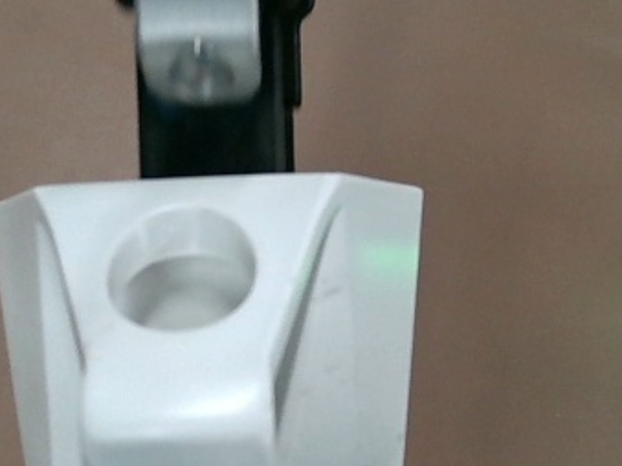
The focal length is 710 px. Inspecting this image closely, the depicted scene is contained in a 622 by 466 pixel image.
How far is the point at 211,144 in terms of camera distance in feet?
0.63

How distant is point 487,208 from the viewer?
2.116 feet

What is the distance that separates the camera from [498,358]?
592 millimetres

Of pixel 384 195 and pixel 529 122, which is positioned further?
pixel 529 122

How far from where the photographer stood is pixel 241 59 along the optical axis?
0.18 metres

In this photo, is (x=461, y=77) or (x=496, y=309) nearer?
(x=496, y=309)

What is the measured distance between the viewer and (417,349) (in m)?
0.58

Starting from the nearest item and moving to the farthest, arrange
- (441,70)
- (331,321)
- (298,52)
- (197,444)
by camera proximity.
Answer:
1. (197,444)
2. (331,321)
3. (298,52)
4. (441,70)

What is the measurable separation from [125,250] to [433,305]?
48.9 cm

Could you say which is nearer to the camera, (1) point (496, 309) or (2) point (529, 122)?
(1) point (496, 309)

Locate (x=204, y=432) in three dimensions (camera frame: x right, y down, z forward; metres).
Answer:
(-0.017, 0.031, 0.109)

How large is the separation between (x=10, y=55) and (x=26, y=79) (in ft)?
0.09

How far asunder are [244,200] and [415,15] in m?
0.62

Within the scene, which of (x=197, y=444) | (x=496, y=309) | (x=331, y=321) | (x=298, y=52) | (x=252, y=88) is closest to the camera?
(x=197, y=444)

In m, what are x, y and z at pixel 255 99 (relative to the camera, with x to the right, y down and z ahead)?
(-0.015, -0.035, 0.191)

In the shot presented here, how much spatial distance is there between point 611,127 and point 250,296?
672mm

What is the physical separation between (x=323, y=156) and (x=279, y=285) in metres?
0.51

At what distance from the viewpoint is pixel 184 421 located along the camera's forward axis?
10.9 cm

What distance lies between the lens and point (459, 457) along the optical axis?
553mm

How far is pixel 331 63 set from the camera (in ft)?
2.17

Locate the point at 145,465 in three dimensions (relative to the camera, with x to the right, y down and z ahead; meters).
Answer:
(-0.026, 0.037, 0.109)

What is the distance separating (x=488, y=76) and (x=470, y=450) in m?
0.35

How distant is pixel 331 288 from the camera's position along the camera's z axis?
0.13 m
